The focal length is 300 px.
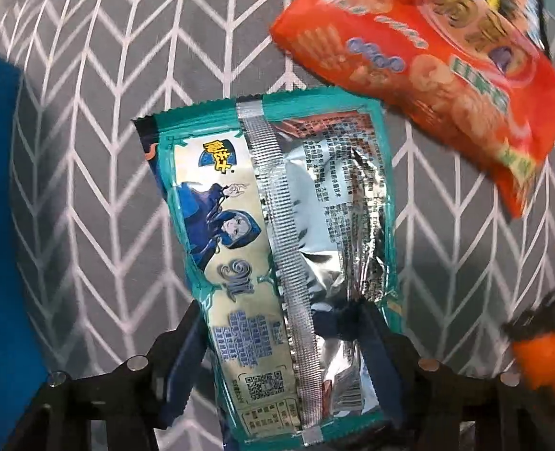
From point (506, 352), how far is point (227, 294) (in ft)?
0.642

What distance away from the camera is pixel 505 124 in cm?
10.8

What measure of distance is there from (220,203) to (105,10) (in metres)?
0.157

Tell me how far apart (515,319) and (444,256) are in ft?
0.283

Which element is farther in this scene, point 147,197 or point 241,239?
point 147,197

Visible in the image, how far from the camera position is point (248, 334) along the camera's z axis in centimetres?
10.6

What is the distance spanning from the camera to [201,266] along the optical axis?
10.6cm

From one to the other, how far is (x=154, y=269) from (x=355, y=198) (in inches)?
3.99

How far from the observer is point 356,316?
0.363 ft

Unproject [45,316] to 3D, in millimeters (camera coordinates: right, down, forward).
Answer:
(-149, 57, 139)

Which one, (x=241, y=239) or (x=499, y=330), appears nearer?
(x=241, y=239)

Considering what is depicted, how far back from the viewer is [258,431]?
0.348 ft

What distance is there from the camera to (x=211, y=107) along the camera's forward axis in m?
0.106

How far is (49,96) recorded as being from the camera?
0.129m

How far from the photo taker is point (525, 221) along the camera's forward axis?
13.9cm

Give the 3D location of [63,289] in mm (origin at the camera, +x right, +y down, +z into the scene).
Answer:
(-127, 37, 138)

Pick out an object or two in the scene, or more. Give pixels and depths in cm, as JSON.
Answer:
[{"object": "teal snack packet", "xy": [278, 252], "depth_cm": 10.8}]
